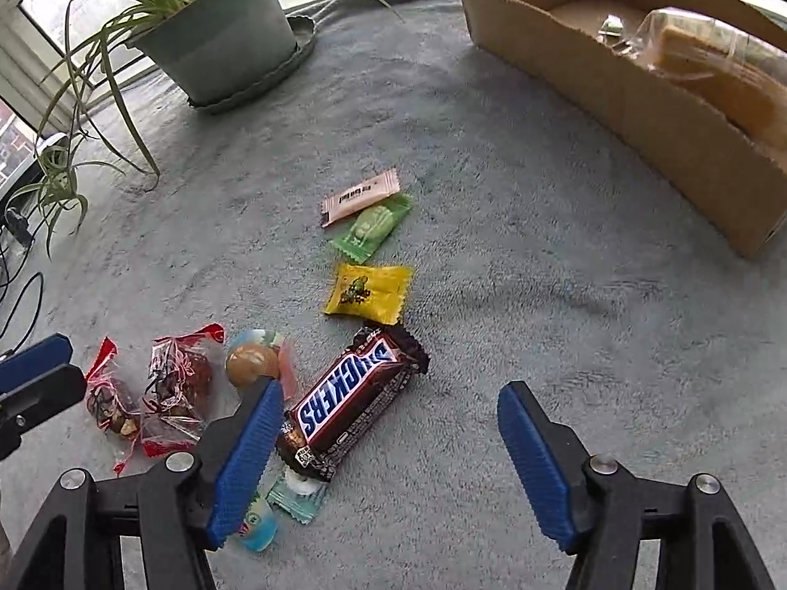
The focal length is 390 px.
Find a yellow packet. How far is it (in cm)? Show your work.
Pixel: (364, 291)
Edge pixels: (363, 317), (373, 266)
Size in the image = √((373 - 363)² + (317 - 266)²) = 52 px
Actual size ≈ 2.4 cm
Distance = focal length · actual size / size in the image = 390 · 2.4 / 52 = 18.0 cm
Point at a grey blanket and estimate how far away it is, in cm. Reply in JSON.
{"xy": [565, 271], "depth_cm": 16.5}
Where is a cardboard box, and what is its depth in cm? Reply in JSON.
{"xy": [685, 139], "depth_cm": 13.3}
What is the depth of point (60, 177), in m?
0.31
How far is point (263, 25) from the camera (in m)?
0.27
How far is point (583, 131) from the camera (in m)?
0.20
